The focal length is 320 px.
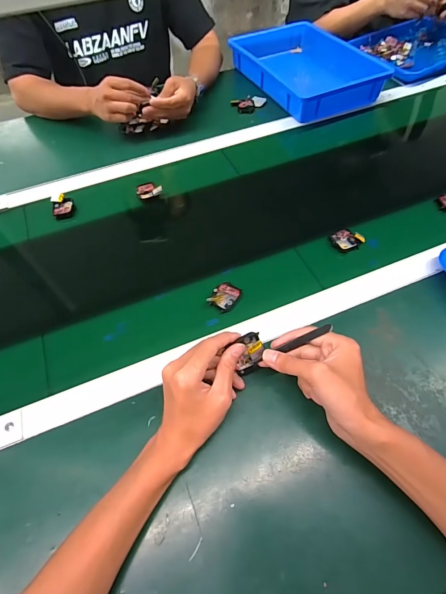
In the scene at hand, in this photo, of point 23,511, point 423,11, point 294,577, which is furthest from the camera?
point 423,11

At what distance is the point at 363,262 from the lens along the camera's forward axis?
508 millimetres

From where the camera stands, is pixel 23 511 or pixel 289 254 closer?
pixel 23 511

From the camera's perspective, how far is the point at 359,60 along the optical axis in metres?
0.808

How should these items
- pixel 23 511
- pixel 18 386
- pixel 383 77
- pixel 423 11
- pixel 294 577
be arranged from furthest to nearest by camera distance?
pixel 423 11 > pixel 383 77 > pixel 18 386 > pixel 23 511 > pixel 294 577

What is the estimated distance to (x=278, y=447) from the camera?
14.74 inches

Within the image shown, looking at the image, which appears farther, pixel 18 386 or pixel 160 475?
pixel 18 386

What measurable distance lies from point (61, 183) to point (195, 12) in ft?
1.941

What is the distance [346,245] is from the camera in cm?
52.4

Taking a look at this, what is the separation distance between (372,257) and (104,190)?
19.88 inches

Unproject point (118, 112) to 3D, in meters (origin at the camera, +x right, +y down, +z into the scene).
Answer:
(-0.211, -0.372, 0.648)

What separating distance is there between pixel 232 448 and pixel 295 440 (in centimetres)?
7.4

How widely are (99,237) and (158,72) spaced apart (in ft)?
1.660

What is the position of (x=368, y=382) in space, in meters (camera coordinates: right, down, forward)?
(0.186, 0.110, 0.411)

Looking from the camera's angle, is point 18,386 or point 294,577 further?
point 18,386

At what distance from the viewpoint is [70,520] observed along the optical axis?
34.6 cm

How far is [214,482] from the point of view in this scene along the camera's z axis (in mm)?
355

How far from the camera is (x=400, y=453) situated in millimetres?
307

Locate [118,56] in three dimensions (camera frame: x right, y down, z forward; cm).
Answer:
(-26.1, -60.2, 80.4)

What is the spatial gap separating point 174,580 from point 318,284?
40.0 cm

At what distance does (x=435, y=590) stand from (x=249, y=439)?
0.216m

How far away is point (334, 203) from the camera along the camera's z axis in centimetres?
140.0

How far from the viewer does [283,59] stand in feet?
3.154
